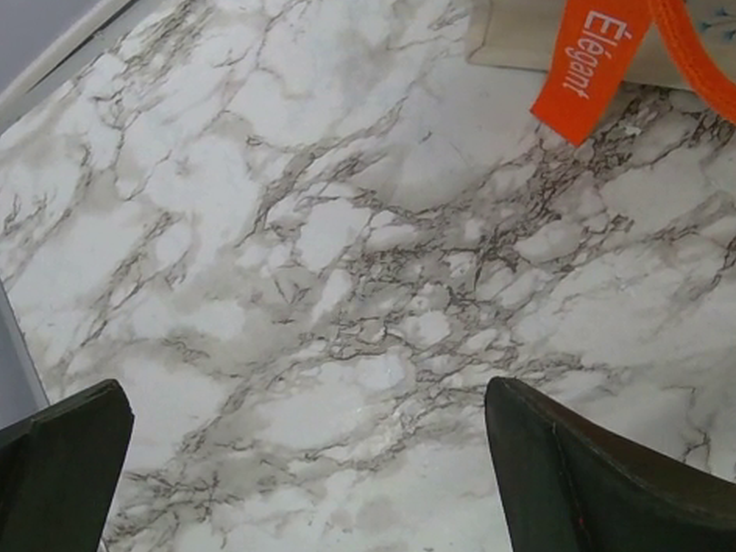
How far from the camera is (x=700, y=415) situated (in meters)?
0.351

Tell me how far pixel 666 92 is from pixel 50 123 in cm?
47.2

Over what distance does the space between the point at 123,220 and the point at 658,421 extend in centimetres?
40.3

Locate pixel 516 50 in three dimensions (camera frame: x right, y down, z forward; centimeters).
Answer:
(9.6, -14.6, 41.0)

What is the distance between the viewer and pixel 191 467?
0.426m

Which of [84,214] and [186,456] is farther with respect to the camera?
[84,214]

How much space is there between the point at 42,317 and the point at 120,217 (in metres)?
0.106

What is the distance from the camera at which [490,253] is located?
0.399 m

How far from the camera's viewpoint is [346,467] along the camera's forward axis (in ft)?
1.306

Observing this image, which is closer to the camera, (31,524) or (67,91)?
(31,524)

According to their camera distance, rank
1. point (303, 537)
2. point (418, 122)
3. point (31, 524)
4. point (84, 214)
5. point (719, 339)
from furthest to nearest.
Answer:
point (84, 214)
point (418, 122)
point (303, 537)
point (719, 339)
point (31, 524)

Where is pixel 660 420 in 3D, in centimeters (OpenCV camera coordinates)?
(16.9, 8.4, 35.6)

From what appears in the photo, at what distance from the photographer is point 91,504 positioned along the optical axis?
119 millimetres

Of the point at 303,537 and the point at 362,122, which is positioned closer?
the point at 303,537

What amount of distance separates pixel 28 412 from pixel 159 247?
190mm

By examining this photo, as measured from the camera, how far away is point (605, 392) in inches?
14.41

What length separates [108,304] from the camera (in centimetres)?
46.9

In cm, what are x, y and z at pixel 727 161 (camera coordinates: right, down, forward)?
(21.1, -6.7, 37.2)

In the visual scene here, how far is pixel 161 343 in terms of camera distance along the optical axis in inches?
17.74

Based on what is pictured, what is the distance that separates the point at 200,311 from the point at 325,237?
0.356 feet

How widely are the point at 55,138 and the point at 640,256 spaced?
463 mm

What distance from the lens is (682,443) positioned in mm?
351

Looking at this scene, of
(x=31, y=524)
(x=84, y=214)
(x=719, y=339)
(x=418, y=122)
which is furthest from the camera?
(x=84, y=214)
